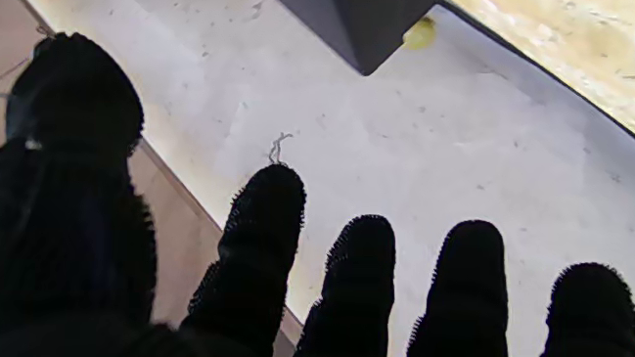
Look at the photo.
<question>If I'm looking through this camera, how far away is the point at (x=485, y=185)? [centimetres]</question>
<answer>50.3 cm</answer>
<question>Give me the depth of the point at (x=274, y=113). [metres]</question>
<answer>0.558 m</answer>
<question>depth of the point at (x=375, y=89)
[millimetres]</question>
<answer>553 mm</answer>
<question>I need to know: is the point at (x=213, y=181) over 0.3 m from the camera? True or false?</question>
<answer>True</answer>
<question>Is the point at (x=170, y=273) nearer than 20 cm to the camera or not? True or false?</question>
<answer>False</answer>
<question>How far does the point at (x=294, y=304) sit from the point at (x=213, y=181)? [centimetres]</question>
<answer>14.7 cm</answer>
